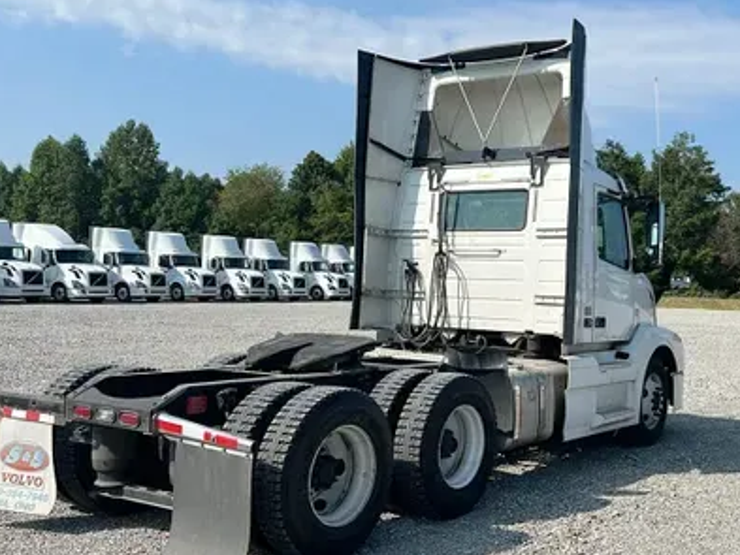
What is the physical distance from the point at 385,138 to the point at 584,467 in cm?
348

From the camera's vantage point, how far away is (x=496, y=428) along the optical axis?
7.04 meters

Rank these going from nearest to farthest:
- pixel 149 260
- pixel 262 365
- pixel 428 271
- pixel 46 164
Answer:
pixel 262 365, pixel 428 271, pixel 149 260, pixel 46 164

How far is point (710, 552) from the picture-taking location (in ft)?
18.7

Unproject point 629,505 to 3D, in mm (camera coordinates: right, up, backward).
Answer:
(1939, -1705, -6898)

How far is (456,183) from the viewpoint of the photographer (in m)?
8.51

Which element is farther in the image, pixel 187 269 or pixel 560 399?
pixel 187 269

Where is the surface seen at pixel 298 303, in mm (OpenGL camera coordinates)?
(-2800, -1054, -38223)

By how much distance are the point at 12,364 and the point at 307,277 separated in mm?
27052

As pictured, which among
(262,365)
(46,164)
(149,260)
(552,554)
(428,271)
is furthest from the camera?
(46,164)

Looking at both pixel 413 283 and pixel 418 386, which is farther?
pixel 413 283

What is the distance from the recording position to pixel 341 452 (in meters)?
5.97

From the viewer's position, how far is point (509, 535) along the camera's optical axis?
6.16 meters

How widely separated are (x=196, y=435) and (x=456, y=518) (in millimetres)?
2068

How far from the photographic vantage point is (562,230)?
786 centimetres

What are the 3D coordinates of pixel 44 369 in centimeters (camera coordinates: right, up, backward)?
(-467, -134, -1428)

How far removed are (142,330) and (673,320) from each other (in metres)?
16.5

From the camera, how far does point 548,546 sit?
5875 millimetres

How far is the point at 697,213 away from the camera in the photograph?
1602 inches

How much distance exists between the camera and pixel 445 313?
27.9 feet

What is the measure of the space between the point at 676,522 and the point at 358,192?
3.86 m

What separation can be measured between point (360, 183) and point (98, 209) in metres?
39.4

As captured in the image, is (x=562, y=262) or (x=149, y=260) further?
(x=149, y=260)
